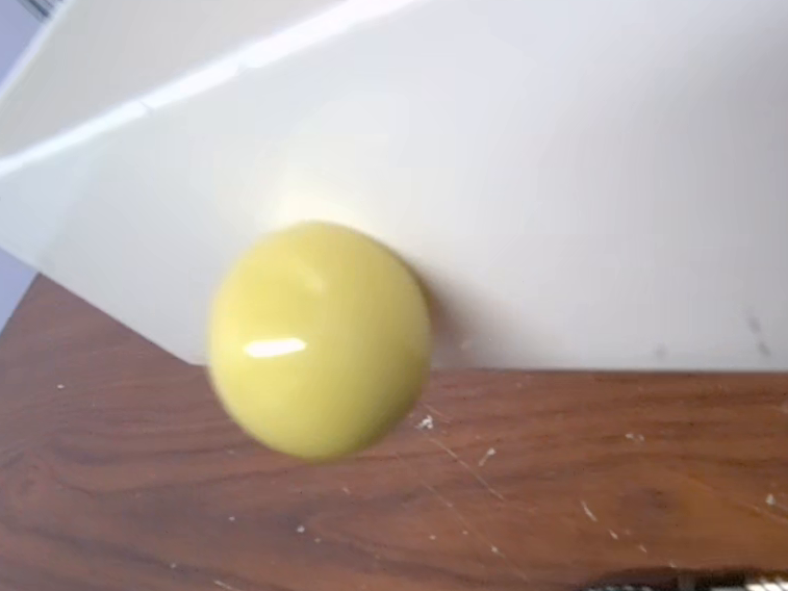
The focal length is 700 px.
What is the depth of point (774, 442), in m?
0.162
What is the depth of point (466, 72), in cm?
6.5
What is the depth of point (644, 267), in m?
0.080
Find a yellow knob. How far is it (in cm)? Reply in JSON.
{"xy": [320, 342], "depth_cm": 8.5}
